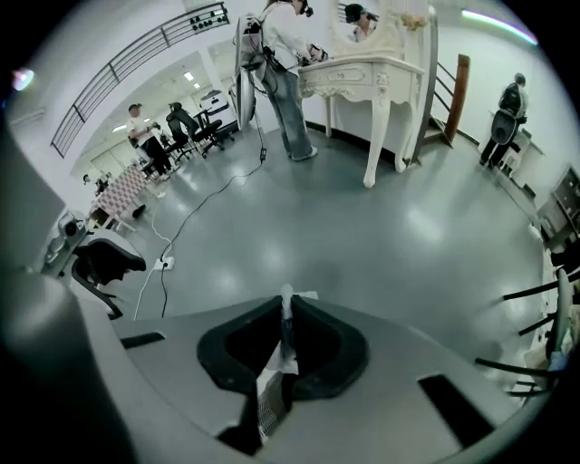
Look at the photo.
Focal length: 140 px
1. how far away is the spot at (203, 167) from the spot at (197, 188)
[metres] Return JSON.
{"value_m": 0.640}
2. What distance separates the spot at (197, 188) from the camera (metres)? Return JSON.
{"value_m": 1.399}
3. What's the straight distance from the spot at (391, 122) over to the spot at (178, 130) (metres)? Return JSON.
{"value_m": 3.678}
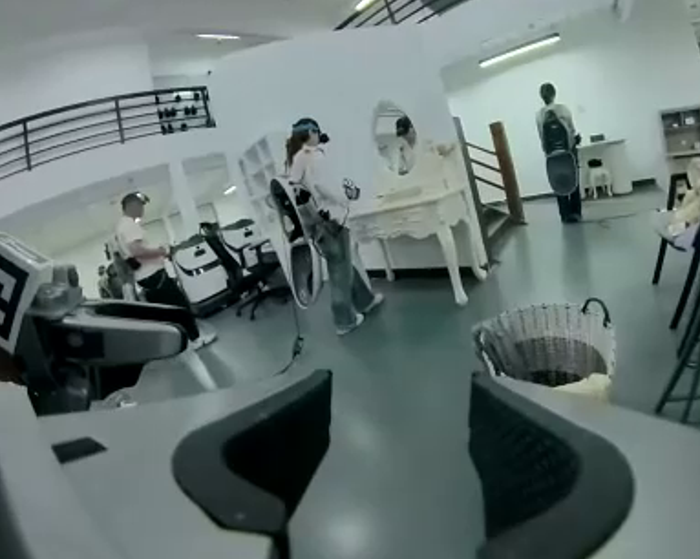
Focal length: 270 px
4. how far away is the spot at (519, 366) from the spot at (287, 26)
[metres] Return JSON.
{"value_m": 7.252}
5. What distance separates the spot at (519, 366) from the camera (metres)? Return JSON.
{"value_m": 0.872}
6. What's the straight distance from the spot at (382, 148) over to the spot at (284, 320) (metres)? Return JSON.
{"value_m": 1.785}
